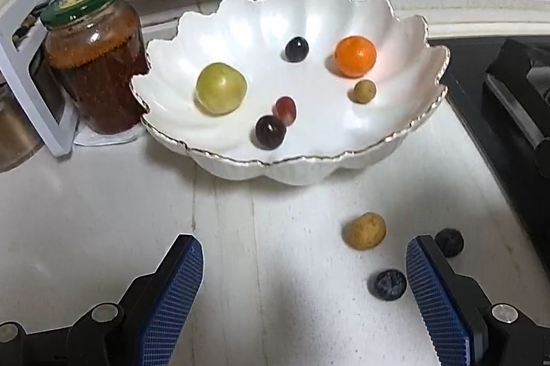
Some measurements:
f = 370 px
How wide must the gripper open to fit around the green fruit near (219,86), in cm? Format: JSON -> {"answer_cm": 4.6}
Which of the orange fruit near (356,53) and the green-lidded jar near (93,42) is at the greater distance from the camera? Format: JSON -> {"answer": "orange fruit"}
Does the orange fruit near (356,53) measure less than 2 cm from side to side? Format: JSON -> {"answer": false}
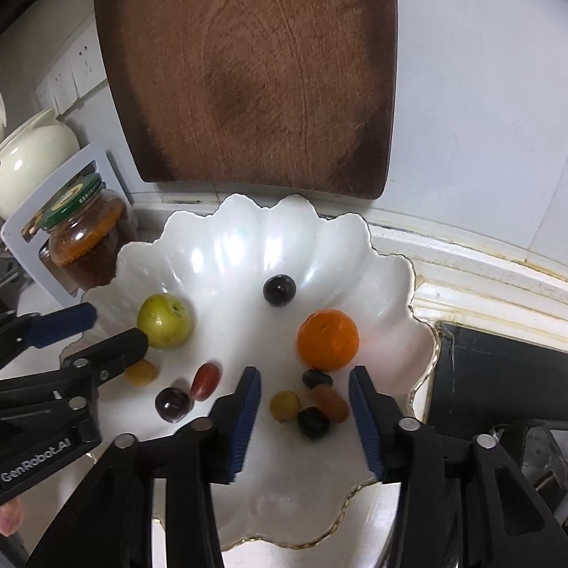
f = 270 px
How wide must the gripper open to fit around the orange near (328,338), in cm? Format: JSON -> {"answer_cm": 4.5}
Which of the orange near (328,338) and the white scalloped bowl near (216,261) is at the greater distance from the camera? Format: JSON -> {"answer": "white scalloped bowl"}
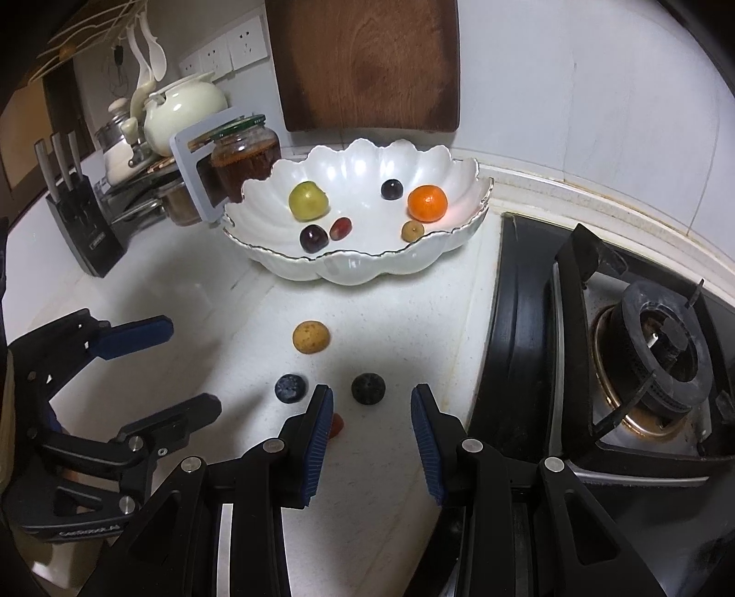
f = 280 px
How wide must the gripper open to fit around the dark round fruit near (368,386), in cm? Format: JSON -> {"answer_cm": 2.3}
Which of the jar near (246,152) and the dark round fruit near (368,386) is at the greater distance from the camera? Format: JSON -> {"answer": "jar"}
